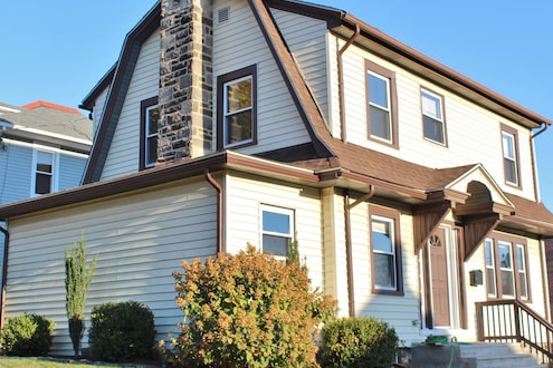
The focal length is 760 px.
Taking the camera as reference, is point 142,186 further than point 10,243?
No

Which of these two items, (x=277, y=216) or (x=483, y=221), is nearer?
(x=277, y=216)

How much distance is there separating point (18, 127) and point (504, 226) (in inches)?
581

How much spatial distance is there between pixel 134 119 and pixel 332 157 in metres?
5.96

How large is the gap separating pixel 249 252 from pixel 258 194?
67.6 inches

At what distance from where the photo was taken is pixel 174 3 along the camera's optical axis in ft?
53.1

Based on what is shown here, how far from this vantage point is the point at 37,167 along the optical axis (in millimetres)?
24652

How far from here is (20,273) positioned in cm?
1566

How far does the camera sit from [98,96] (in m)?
18.7

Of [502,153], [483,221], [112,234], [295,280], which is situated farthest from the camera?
[502,153]

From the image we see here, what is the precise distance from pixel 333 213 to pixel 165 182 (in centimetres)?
297

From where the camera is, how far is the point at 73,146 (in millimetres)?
25566

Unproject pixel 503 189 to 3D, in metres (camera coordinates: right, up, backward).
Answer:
(5.76, -0.13, -19.35)

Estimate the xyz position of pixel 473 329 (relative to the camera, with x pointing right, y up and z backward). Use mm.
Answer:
(4272, -3167, -16592)

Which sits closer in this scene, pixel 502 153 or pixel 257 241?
pixel 257 241

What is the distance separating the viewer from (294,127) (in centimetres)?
1418

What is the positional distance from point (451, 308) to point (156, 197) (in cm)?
685

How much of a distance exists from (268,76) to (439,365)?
6314 mm

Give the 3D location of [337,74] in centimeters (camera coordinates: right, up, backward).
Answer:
(116, 208, -1434)

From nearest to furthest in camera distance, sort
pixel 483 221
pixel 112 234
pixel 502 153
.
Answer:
1. pixel 112 234
2. pixel 483 221
3. pixel 502 153

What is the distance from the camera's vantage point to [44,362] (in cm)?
1179

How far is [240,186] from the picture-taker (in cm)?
1238

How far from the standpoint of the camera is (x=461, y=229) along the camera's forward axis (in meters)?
16.8
